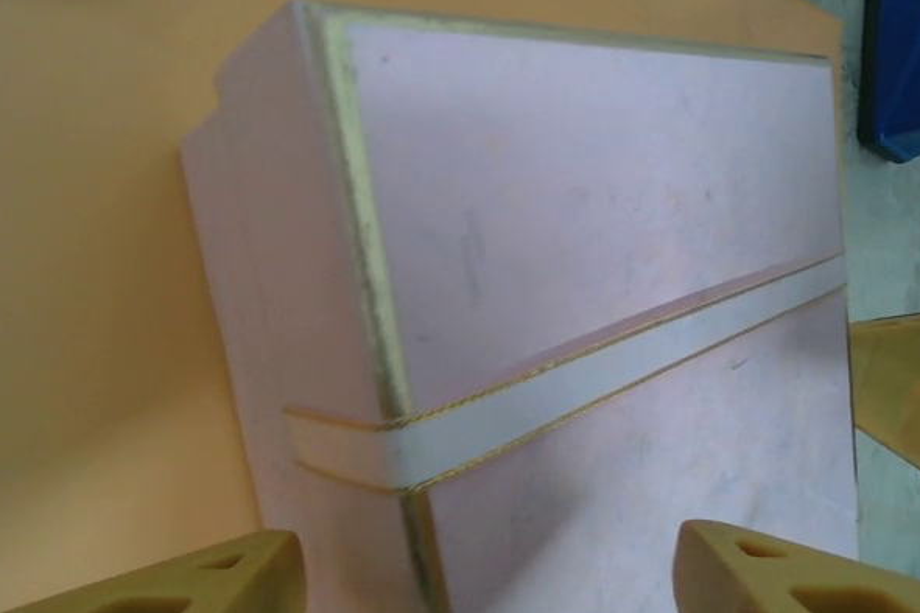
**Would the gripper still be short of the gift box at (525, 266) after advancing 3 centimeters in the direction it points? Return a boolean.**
false

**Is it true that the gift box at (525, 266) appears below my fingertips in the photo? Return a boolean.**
false

